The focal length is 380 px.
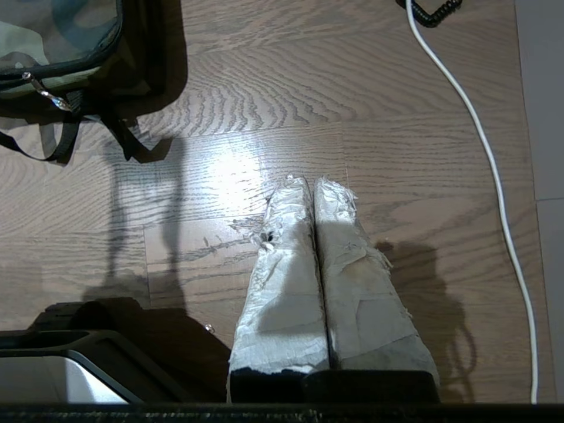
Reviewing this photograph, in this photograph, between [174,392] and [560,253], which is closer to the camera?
[174,392]

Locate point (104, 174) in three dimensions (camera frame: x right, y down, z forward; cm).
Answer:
(-28.5, -5.9, 60.4)

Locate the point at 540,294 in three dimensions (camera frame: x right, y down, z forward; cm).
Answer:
(38.7, 12.5, 56.8)

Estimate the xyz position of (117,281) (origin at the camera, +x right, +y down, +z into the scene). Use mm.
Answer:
(-262, 112, 599)

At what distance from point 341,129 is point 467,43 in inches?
9.03

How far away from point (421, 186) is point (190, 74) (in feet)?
1.310

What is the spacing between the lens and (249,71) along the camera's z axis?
59.4 centimetres

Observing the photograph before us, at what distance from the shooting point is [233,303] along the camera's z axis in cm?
58.9

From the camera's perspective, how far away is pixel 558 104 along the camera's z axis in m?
0.494

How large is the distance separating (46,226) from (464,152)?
667mm

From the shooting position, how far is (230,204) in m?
0.592

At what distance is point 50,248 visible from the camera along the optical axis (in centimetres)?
60.6

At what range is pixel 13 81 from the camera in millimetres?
452

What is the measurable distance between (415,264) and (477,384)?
0.205 metres

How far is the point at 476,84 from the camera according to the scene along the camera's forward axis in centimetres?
57.2

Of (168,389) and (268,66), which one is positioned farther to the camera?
(268,66)

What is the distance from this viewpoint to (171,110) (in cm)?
60.0

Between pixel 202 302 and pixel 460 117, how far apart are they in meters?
0.484

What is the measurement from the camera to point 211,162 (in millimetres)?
595

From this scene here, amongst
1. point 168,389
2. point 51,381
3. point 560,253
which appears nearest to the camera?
point 51,381

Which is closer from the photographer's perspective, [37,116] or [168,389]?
[168,389]

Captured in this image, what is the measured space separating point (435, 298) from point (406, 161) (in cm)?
21.1

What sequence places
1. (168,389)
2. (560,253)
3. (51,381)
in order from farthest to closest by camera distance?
1. (560,253)
2. (168,389)
3. (51,381)
